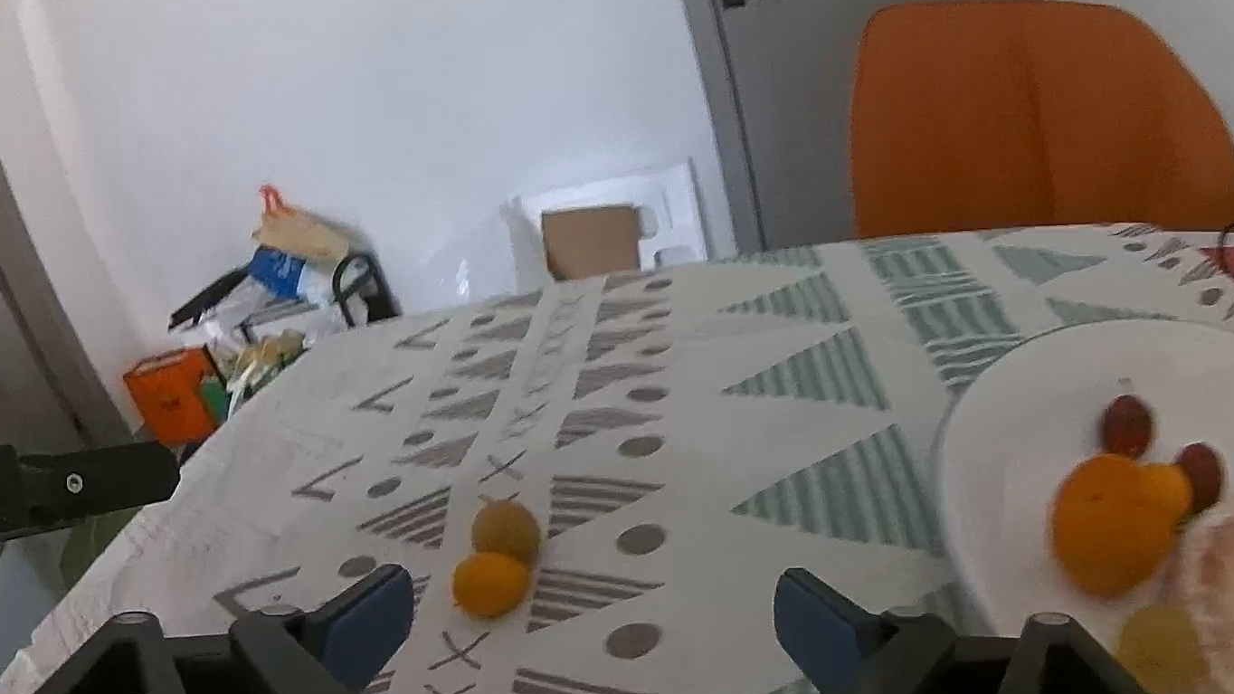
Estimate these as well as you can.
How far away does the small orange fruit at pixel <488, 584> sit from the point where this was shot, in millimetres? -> Approx. 233 millimetres
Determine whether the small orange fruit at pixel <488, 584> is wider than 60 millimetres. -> No
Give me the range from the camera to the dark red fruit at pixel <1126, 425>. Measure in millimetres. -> Approx. 193 millimetres
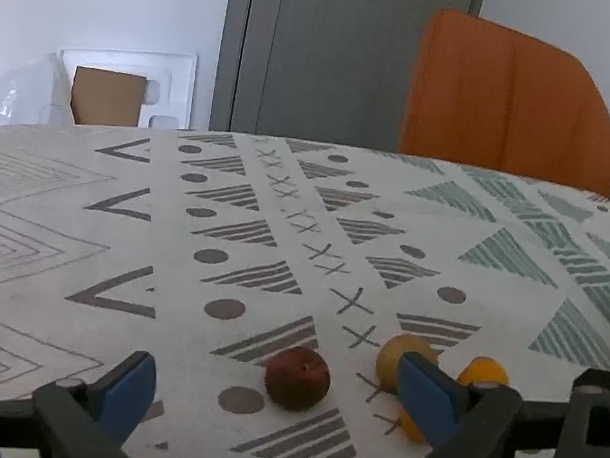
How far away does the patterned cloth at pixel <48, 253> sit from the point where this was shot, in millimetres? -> Approx. 232 millimetres
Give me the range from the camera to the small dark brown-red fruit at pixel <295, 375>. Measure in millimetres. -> Approx. 181 millimetres
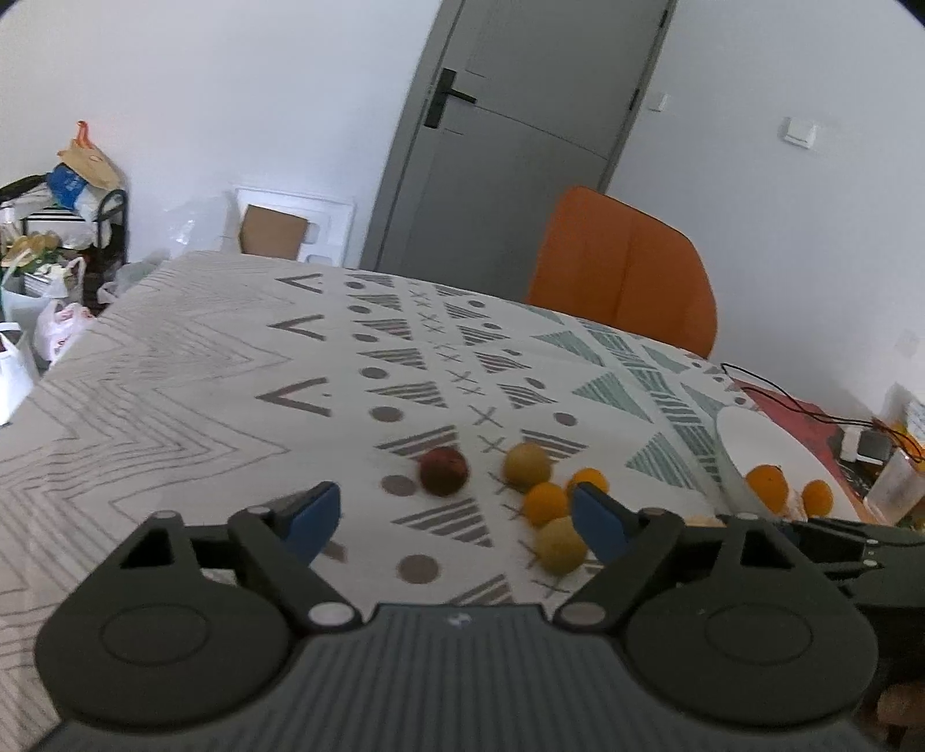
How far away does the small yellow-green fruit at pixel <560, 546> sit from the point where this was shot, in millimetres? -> Approx. 187 millimetres
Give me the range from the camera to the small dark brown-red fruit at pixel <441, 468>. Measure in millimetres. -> Approx. 209 millimetres
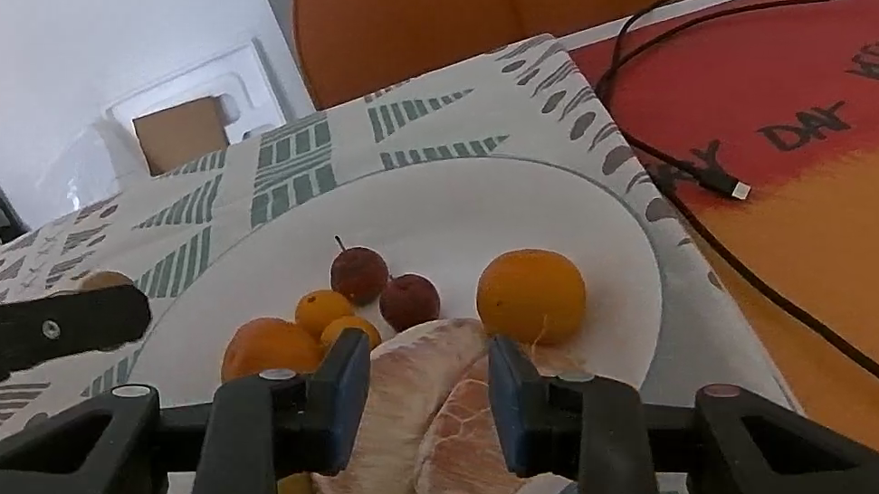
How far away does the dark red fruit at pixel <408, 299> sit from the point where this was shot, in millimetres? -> Approx. 261 millimetres
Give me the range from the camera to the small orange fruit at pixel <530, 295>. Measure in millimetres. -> Approx. 222 millimetres
